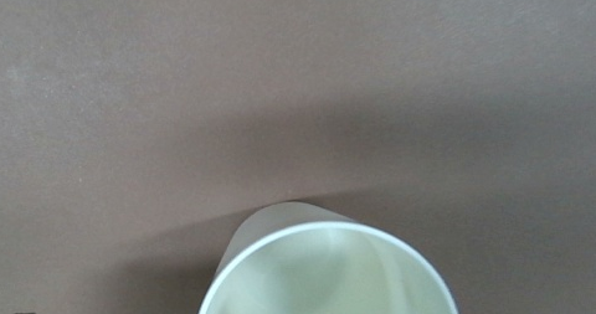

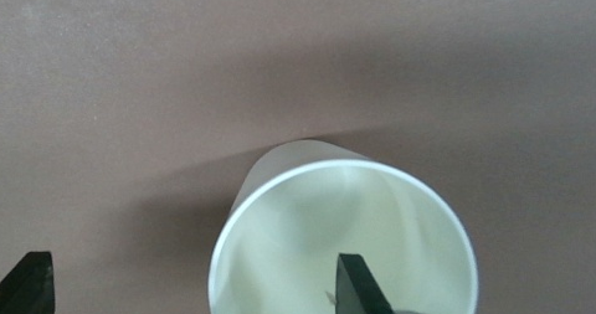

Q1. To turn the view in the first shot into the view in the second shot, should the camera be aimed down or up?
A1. down

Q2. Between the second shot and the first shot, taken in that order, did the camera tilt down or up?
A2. up

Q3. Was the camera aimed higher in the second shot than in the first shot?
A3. no

